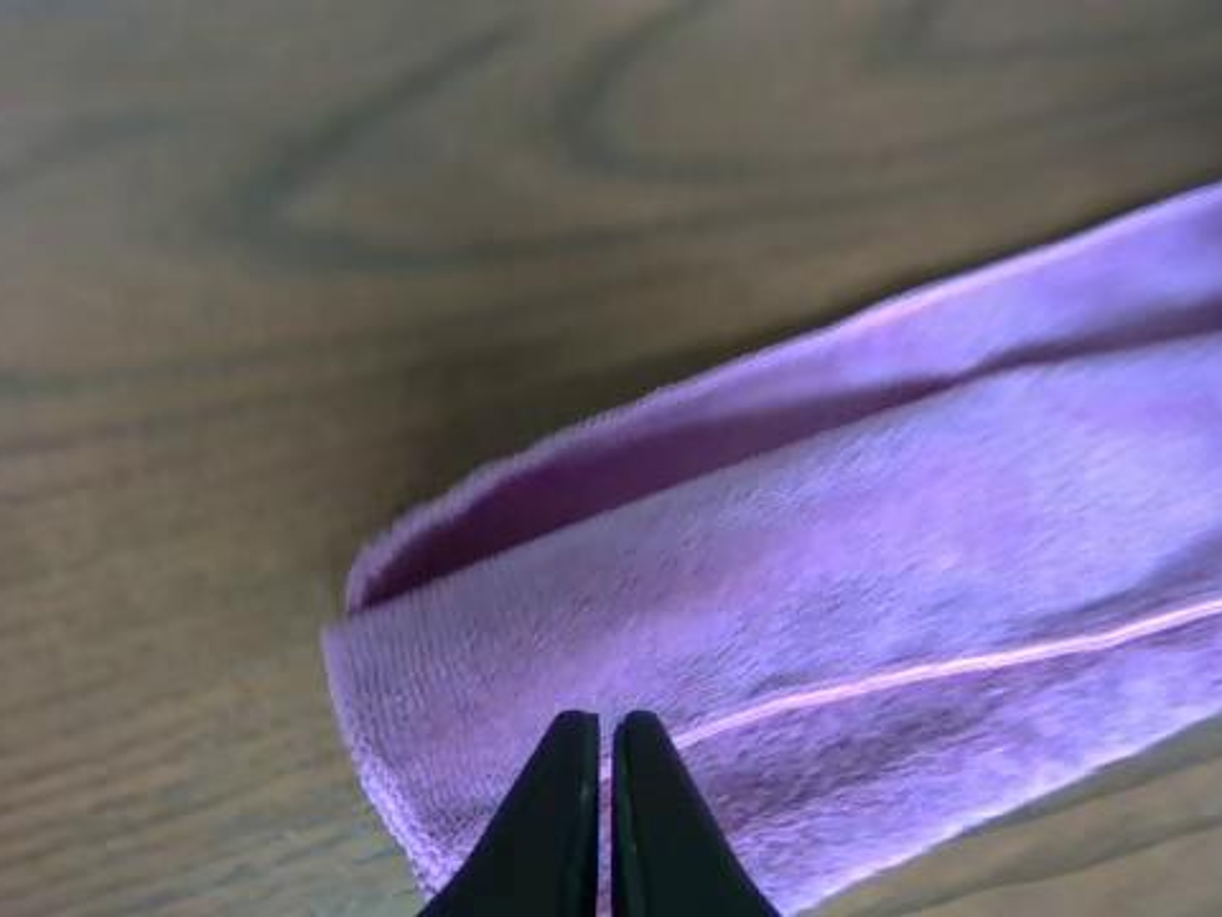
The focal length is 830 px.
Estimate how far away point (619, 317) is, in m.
0.220
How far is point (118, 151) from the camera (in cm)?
21.9
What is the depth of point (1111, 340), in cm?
22.4
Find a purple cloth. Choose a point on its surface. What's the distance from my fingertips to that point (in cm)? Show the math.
Where the fingertips would meet: pixel (593, 752), depth ≈ 9.5 cm
Purple cloth: pixel (948, 546), depth ≈ 19.8 cm
Ahead = object depth - fingertip depth = 19.8 - 9.5 = 10.3 cm
Right of the fingertips ≈ 8.4 cm
Down from the fingertips ≈ -1.3 cm
Straight-line distance = sqrt(ahead^2 + right^2 + down^2) = sqrt(10.3^2 + 8.4^2 + (-1.3)^2) = 13.4 cm
